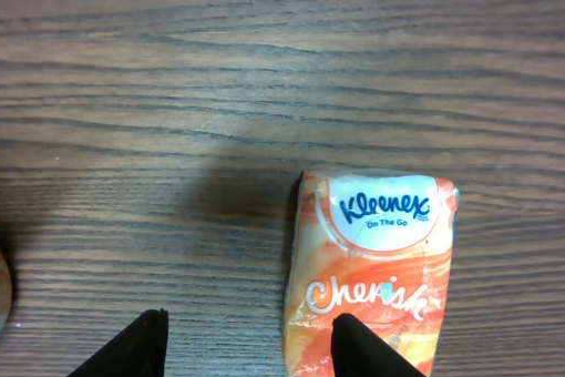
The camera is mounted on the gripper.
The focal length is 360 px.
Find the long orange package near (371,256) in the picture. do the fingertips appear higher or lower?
lower

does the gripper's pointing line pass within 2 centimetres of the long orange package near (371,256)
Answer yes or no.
no

